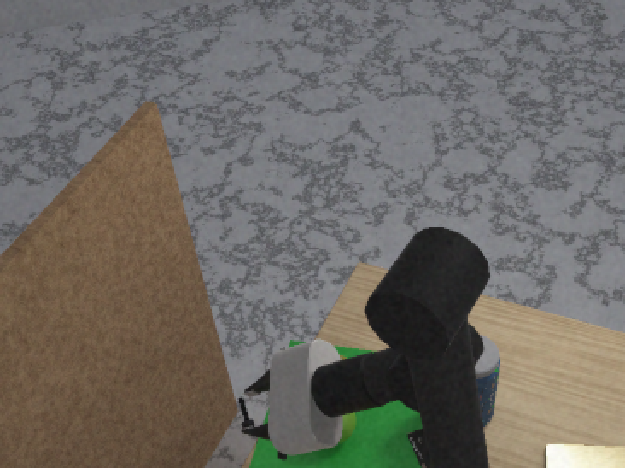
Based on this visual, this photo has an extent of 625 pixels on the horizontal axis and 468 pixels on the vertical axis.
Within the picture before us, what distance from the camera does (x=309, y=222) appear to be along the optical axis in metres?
2.509

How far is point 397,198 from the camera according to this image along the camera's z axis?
8.385 feet

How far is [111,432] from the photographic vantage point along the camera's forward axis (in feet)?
5.015

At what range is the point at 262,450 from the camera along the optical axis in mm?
1202

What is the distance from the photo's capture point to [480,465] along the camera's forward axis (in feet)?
2.530

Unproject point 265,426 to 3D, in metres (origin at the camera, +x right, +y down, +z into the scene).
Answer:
(-0.053, 0.213, 0.931)

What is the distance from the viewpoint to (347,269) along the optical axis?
236.1 cm

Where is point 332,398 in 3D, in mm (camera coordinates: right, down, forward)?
(20, 172, 873)

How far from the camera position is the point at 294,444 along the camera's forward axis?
88.9cm

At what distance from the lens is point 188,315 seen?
5.576 ft

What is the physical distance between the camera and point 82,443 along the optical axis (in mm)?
1449
